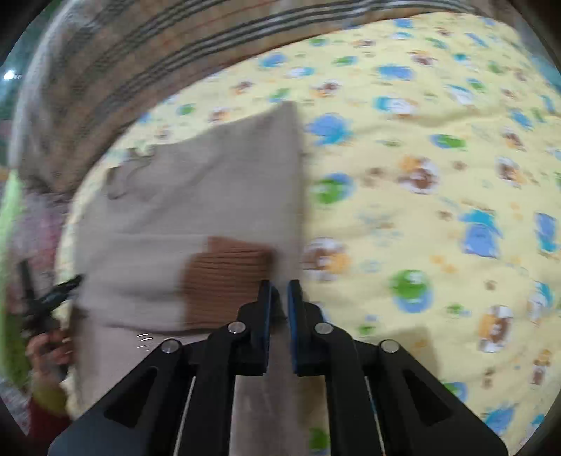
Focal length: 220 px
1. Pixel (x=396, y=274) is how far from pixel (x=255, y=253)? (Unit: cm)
8.9 cm.
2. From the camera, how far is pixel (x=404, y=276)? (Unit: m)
0.113 m.
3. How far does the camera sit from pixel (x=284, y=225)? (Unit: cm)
14.5 cm.
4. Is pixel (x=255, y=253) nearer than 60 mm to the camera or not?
No.
